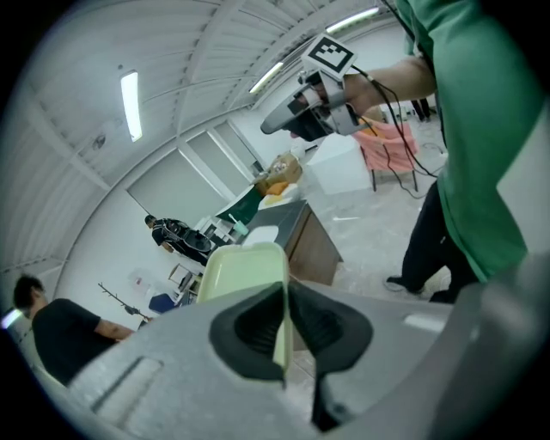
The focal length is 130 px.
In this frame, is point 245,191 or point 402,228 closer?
point 402,228

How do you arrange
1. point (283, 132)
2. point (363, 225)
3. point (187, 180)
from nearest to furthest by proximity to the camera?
1. point (363, 225)
2. point (187, 180)
3. point (283, 132)

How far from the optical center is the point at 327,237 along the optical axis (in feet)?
3.237

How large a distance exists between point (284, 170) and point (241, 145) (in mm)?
2436

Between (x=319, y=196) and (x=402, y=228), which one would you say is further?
(x=319, y=196)

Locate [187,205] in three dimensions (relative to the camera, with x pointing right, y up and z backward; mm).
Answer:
(-2404, 298, -2950)

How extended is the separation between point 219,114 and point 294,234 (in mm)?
4634

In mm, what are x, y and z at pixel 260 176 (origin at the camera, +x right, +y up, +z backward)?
(-583, 1189, -3681)

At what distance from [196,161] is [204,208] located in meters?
1.320

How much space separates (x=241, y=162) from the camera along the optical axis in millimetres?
3987

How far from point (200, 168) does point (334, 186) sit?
10.966 ft

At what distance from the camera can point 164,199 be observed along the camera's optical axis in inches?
100.33

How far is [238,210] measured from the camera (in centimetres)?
307.5

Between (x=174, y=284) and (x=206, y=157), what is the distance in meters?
3.471

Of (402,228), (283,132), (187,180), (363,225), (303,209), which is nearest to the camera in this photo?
(303,209)

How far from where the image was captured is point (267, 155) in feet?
15.744

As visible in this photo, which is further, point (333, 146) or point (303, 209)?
point (333, 146)

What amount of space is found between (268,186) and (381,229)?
114.45 inches

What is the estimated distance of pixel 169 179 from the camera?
264.1 cm

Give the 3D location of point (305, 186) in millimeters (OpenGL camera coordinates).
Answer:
(555, 707, -2870)

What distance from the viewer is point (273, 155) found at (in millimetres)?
5017

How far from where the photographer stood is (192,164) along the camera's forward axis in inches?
119.06

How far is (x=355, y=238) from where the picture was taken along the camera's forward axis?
1.302 meters
